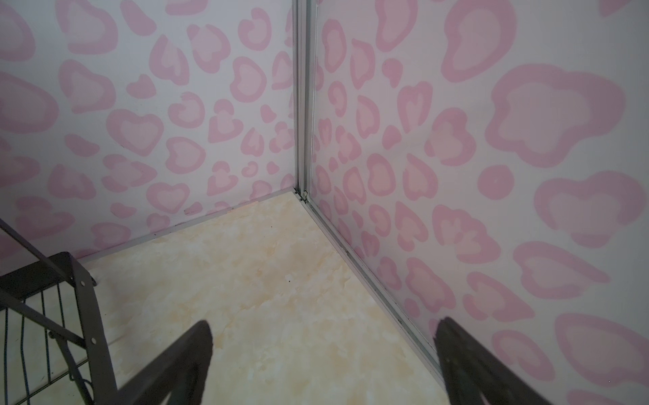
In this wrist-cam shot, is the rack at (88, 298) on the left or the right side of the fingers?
left
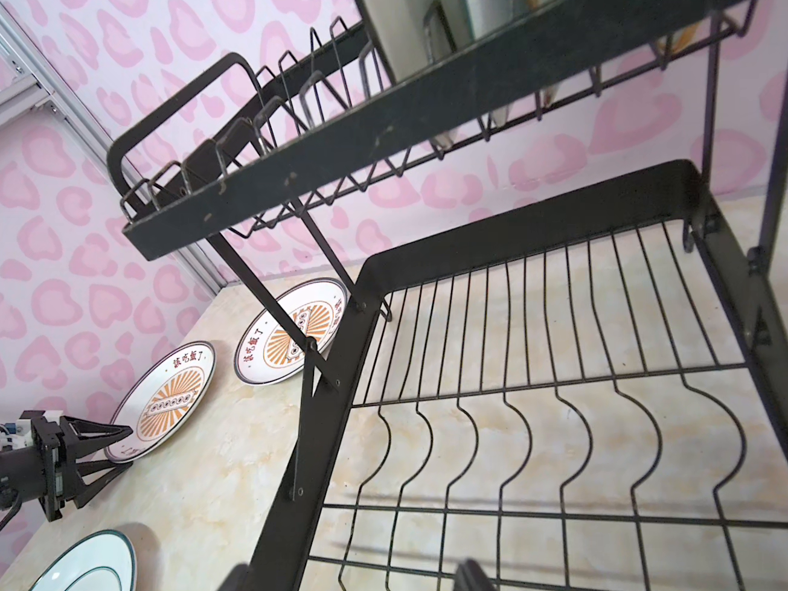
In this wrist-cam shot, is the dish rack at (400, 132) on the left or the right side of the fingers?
right
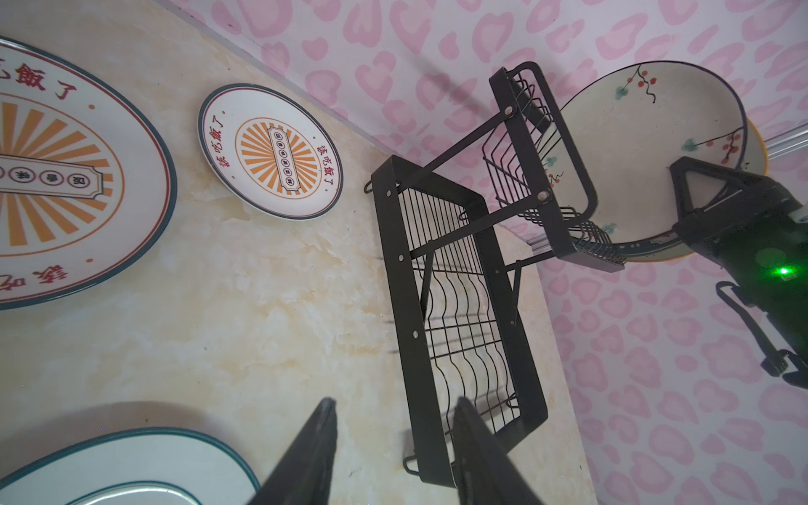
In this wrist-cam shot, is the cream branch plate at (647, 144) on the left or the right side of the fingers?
right
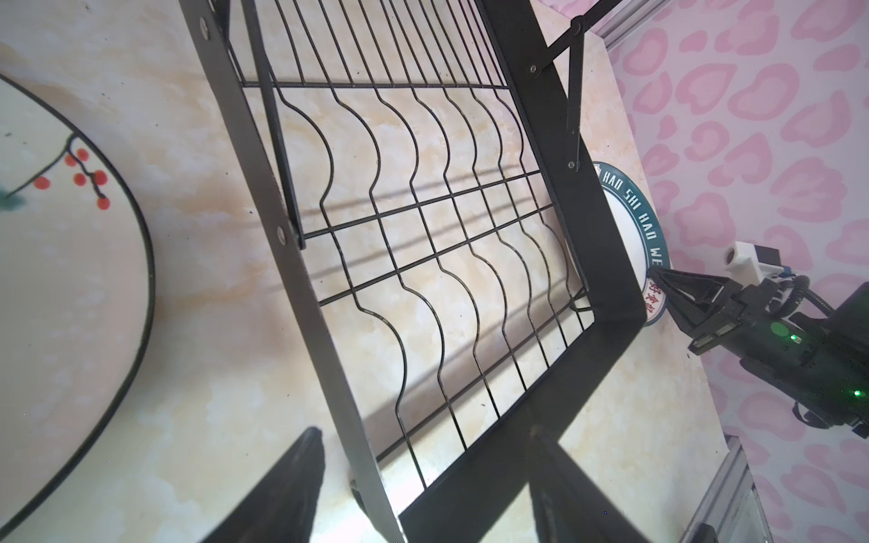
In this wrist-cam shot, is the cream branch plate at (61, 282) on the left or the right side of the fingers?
left
